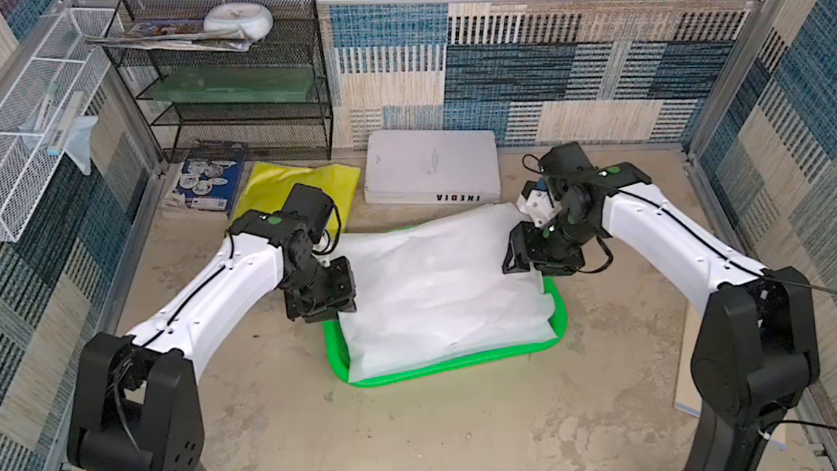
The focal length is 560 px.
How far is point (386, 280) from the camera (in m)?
0.913
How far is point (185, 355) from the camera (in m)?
0.471
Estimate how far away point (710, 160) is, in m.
1.216
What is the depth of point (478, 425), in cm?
87.3
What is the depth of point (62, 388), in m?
0.922
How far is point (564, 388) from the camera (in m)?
0.900
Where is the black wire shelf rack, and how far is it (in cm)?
(234, 76), 108.7 cm
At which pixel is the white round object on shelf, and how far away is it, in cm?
(254, 21), 90.1 cm
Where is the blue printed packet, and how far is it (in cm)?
(209, 185), 113.9 cm
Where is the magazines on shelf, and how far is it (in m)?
(176, 32), 0.944 m
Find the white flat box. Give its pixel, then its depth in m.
(406, 166), 1.154 m
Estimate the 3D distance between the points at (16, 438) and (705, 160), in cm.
136.7
